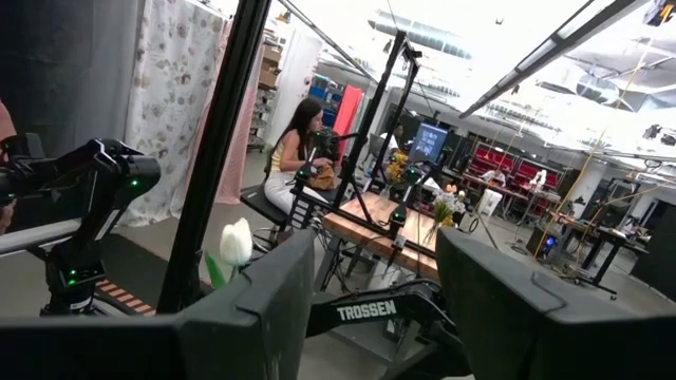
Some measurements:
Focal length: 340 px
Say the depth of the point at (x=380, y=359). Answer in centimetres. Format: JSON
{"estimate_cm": 205}
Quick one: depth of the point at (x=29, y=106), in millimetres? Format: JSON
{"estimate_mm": 1885}
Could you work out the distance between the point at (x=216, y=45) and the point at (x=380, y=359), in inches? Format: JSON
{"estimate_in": 105}
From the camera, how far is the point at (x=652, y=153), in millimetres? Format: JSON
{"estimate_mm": 4817}
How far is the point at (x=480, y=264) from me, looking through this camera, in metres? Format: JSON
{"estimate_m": 0.08}
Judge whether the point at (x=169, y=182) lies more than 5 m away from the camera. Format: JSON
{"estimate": false}
